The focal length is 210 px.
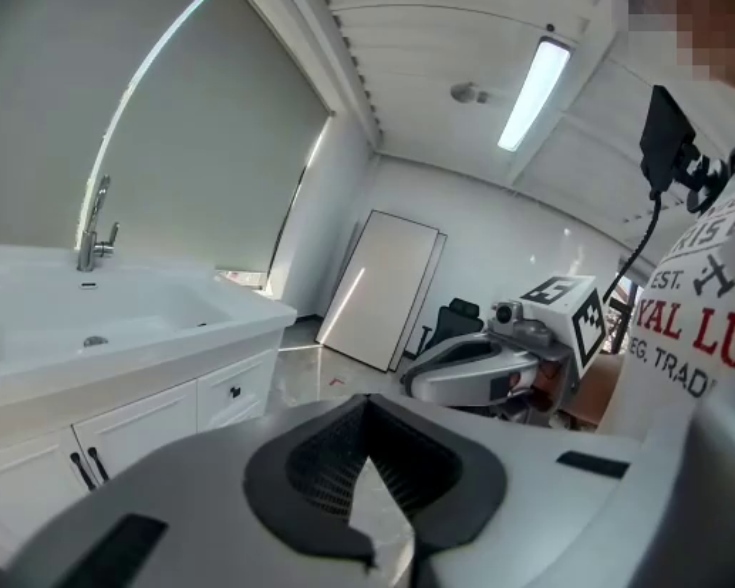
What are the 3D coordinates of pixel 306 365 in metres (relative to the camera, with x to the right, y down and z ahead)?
(-0.573, 0.677, 1.919)

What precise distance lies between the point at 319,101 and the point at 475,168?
2.207m

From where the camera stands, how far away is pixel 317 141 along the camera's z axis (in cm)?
212.0

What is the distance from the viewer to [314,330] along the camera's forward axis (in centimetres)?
288.4

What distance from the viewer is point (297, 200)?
2.224 meters

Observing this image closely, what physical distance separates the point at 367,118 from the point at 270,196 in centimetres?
161.3

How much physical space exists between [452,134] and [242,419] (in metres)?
3.258

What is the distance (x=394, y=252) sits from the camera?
258.1 cm

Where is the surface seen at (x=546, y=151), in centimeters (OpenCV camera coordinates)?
(199.4, -158.5, 169.6)

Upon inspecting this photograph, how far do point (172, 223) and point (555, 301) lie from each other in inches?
72.93

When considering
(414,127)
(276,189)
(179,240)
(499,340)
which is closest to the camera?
(499,340)

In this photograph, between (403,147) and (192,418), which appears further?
(403,147)

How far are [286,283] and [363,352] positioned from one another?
1177 millimetres

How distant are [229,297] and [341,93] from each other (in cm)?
241.4

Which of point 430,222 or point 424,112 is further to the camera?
point 430,222

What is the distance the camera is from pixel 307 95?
163.4cm

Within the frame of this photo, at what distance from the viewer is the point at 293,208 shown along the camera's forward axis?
223.6 cm

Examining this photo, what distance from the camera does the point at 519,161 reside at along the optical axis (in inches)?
75.02

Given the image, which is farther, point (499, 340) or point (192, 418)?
point (192, 418)

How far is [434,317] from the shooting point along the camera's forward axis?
2.777 m

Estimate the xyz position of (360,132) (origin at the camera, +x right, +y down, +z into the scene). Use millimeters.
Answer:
(-94, -2158, 2459)

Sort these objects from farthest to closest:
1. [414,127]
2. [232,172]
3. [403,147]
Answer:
[403,147], [414,127], [232,172]

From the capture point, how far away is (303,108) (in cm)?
168.6
